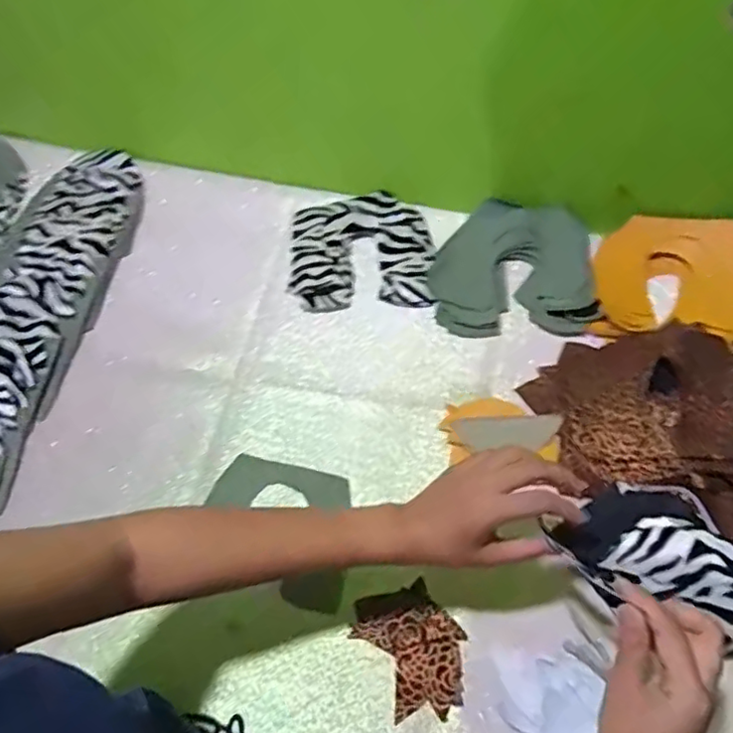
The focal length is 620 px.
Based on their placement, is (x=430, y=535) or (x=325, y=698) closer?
(x=430, y=535)

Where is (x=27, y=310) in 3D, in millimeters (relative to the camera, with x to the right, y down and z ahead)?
(-374, -62, 684)

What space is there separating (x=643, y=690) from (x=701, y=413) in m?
0.313

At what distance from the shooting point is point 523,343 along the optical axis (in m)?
0.668

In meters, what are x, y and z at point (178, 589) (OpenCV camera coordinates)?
(-0.122, 0.145, 0.398)

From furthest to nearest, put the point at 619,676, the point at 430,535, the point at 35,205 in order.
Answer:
the point at 35,205
the point at 430,535
the point at 619,676

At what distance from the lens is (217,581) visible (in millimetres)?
409

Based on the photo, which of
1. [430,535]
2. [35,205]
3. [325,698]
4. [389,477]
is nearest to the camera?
[430,535]

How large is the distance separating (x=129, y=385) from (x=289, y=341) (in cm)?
17.4

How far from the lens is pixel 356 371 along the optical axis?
2.157 feet

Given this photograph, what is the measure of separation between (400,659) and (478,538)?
0.554 feet

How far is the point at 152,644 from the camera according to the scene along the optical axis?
52.8 centimetres

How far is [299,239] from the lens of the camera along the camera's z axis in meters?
0.737

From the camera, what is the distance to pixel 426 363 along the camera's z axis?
657 millimetres

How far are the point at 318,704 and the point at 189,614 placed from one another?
13.7 cm

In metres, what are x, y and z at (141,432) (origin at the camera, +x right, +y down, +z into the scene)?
(-0.230, 0.068, 0.632)

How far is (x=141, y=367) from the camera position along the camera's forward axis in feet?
2.172

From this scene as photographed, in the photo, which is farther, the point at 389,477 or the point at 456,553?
the point at 389,477

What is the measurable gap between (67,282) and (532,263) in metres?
0.529

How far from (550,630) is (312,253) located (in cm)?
46.8

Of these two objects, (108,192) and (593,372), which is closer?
(593,372)

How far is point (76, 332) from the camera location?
0.675m

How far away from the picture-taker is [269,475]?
24.05 inches
